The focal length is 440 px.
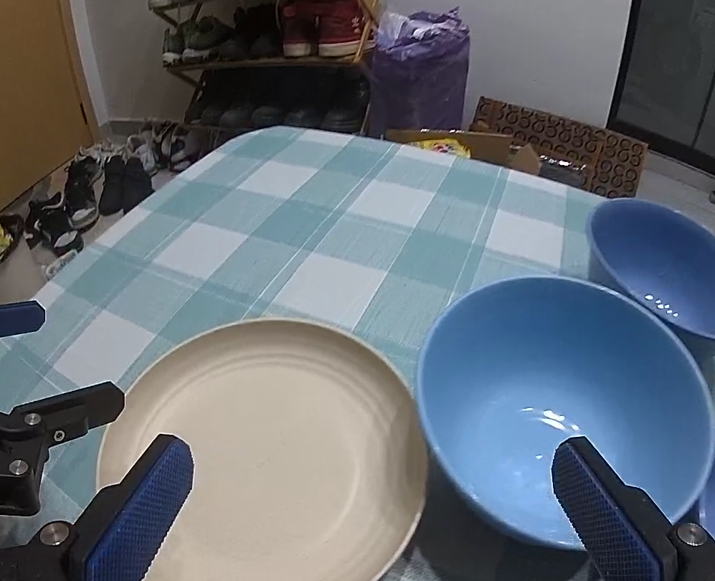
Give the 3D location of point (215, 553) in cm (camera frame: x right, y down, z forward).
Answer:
(-8.4, 15.0, 21.2)

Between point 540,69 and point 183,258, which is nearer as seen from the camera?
point 183,258

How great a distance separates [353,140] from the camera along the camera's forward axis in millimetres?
606

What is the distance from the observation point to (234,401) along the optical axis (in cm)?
28.5

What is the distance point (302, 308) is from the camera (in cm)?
36.6

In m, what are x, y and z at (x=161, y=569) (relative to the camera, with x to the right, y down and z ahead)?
(-0.112, 0.154, 0.192)

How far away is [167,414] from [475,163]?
0.472 m

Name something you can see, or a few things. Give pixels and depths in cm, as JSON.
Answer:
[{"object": "cream plate", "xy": [274, 468], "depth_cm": 25.3}, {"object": "darker blue bowl", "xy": [675, 267], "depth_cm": 33.6}, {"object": "large light-blue bowl", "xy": [561, 404], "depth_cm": 26.6}]

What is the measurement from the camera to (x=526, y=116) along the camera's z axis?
1076mm

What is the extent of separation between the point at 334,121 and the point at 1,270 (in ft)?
2.964

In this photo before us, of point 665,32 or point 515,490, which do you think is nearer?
point 515,490

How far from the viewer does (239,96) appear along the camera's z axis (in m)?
1.265

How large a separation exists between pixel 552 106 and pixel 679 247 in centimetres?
90.8

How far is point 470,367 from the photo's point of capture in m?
0.256

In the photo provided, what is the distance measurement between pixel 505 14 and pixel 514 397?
1090 mm

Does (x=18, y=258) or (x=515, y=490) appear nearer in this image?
(x=515, y=490)

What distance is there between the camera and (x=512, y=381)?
27.3 centimetres

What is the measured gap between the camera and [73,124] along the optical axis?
1.706m
